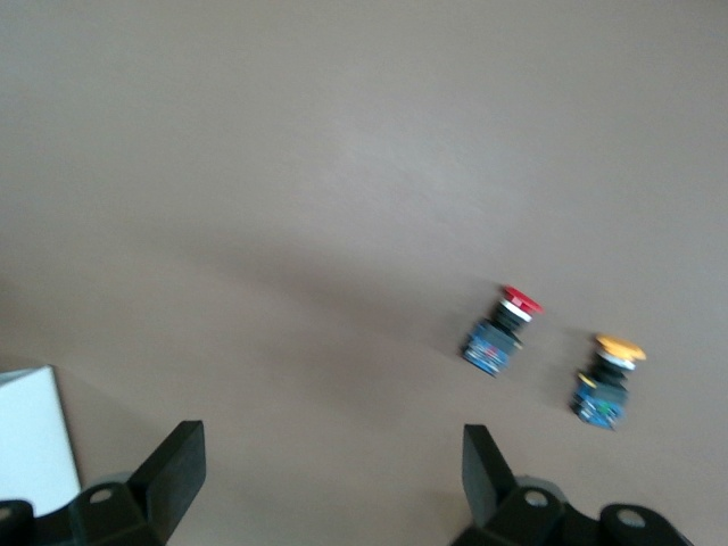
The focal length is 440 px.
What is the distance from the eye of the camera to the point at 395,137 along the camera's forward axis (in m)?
0.404

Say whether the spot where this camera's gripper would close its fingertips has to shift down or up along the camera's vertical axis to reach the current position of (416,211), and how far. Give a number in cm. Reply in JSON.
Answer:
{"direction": "up", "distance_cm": 11.9}

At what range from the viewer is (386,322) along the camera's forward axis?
0.427 meters

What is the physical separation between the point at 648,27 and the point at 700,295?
9.73 inches

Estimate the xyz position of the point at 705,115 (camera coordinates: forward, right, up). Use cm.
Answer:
(39.0, 30.3, 14.3)

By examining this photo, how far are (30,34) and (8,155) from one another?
11.3 centimetres

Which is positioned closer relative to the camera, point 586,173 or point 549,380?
point 586,173

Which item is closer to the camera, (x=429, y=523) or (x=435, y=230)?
(x=435, y=230)

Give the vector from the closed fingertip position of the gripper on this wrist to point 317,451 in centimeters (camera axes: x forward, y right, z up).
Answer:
(28.3, -3.9, -12.0)

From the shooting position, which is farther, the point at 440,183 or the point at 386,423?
the point at 386,423

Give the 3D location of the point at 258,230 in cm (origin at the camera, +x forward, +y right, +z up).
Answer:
(42.1, -10.3, 4.2)

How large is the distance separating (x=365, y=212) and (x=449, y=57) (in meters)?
0.157

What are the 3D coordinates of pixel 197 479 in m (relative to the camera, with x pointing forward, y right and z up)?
(0.141, -0.055, -0.066)

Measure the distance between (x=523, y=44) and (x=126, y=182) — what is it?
0.389 m

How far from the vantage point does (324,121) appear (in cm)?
40.5

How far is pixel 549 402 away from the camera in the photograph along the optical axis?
0.430 m

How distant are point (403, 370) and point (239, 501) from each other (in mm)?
223

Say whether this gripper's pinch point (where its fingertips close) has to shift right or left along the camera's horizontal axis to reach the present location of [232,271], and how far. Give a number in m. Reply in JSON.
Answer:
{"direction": "left", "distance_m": 0.119}

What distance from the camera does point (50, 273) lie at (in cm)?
43.4

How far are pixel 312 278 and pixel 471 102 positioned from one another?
0.218 m

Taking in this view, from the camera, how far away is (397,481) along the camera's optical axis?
0.448 metres

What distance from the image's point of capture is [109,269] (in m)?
0.431

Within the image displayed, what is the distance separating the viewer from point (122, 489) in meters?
0.108

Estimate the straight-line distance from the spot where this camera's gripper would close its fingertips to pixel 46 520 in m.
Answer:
0.089

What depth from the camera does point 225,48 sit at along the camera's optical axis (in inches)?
15.73
